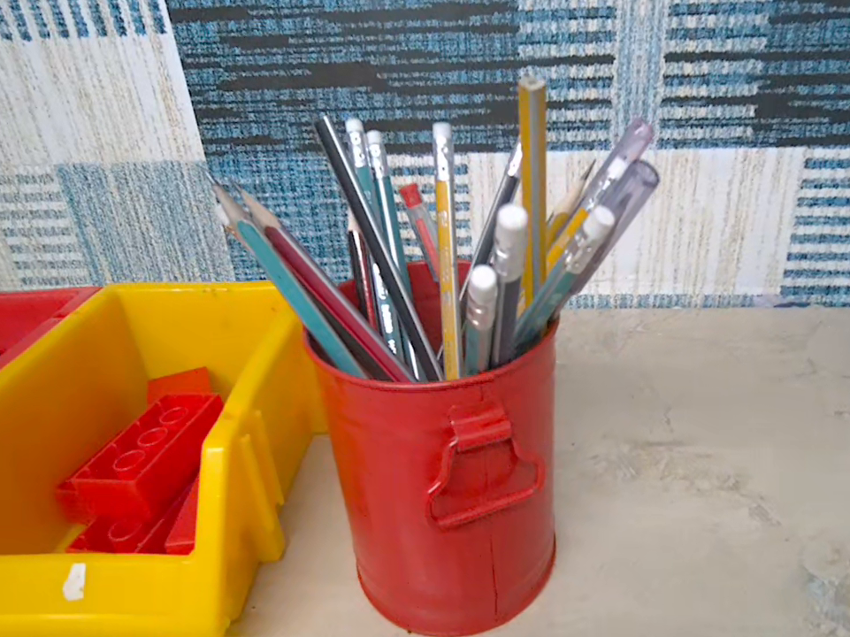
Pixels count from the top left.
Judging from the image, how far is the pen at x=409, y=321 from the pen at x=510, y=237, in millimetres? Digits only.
63
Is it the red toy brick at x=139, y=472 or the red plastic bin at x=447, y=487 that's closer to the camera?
red plastic bin
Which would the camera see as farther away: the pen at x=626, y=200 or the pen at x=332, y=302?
pen at x=332, y=302
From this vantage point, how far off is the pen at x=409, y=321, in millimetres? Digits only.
223
